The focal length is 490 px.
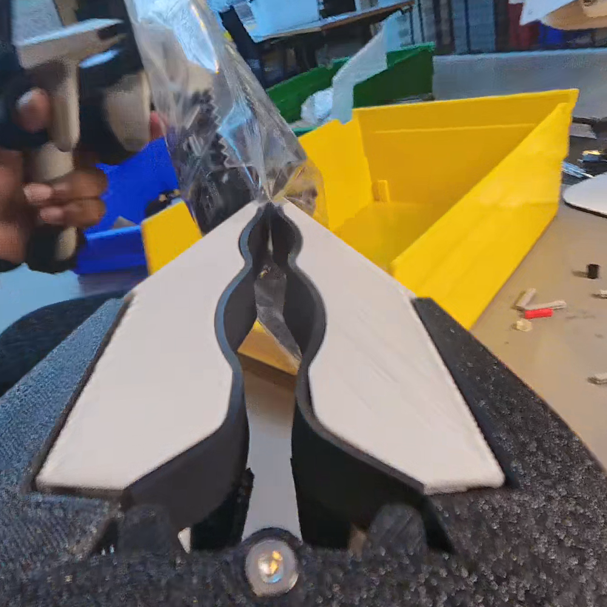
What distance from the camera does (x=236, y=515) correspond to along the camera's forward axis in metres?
0.251

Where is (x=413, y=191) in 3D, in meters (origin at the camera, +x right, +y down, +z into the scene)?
(0.112, -0.120, 0.505)

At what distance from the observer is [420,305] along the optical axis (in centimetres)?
9.6

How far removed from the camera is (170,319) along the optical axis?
0.089 m

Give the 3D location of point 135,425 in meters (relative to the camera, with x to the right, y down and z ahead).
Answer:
(-0.025, 0.017, 0.072)

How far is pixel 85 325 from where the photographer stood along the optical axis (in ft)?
0.287

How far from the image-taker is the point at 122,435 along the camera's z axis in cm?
7.1

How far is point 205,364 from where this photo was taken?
82 mm

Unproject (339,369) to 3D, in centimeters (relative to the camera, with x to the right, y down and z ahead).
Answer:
(0.5, 1.0, 8.2)

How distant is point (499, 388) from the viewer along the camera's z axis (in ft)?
0.265

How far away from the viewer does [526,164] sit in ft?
1.059

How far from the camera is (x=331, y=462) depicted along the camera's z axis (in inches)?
2.90
